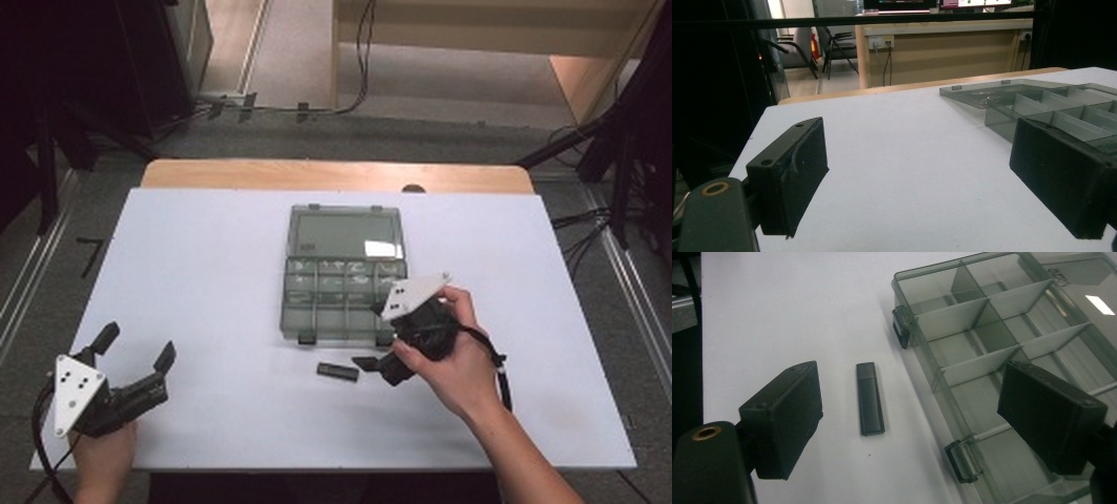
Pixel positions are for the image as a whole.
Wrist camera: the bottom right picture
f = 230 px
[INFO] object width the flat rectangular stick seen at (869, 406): 1.7cm
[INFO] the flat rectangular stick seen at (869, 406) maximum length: 5.9cm
